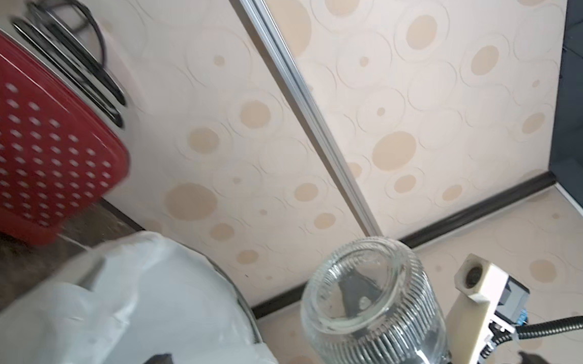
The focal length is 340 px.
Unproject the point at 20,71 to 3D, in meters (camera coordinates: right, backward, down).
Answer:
(-0.277, -0.406, -0.108)

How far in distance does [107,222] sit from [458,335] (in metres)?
0.634

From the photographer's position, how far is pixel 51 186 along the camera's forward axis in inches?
19.09

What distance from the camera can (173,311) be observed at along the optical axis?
1.289 feet

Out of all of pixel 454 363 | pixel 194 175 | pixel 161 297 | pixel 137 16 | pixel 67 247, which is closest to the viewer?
pixel 454 363

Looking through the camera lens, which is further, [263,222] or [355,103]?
[263,222]

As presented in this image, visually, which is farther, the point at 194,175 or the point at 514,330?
the point at 194,175

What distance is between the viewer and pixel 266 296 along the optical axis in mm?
1048

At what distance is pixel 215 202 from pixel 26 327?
1.897ft

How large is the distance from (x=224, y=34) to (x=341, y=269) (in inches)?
18.28

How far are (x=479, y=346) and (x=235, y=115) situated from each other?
21.37 inches

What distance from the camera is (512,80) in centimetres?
67.0

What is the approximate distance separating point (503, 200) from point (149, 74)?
2.979 feet

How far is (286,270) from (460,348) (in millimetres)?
760

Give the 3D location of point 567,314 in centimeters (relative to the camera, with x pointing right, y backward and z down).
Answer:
(62.2, -67.7, 28.1)

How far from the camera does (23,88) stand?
0.413m

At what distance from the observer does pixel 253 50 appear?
0.588 metres

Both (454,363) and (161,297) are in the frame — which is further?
(161,297)

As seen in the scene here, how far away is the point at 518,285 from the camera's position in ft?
0.806

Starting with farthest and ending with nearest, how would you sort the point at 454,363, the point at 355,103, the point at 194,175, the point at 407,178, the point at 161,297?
the point at 407,178 > the point at 194,175 > the point at 355,103 > the point at 161,297 > the point at 454,363

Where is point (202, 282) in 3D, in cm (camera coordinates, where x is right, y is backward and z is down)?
(-9.0, -37.9, 9.9)

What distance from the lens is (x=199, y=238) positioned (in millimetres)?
858

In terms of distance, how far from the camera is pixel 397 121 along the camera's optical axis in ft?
2.322
